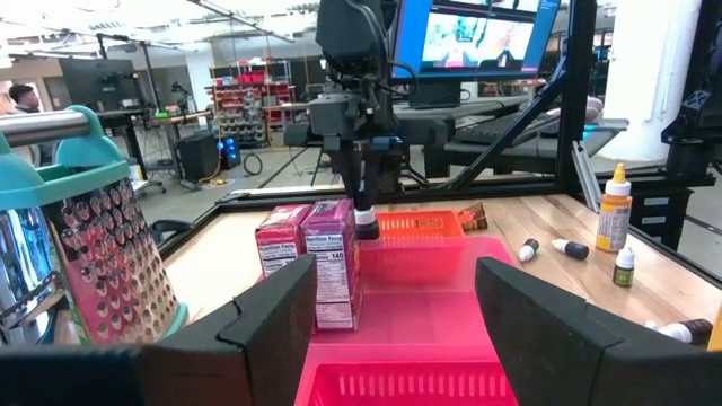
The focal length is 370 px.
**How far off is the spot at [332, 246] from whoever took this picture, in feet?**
approx. 1.3 ft

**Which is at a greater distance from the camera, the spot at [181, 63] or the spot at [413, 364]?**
the spot at [181, 63]

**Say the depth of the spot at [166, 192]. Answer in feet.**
approx. 11.5 ft

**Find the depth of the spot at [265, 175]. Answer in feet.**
approx. 12.0 ft

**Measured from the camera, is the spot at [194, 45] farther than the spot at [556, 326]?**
yes

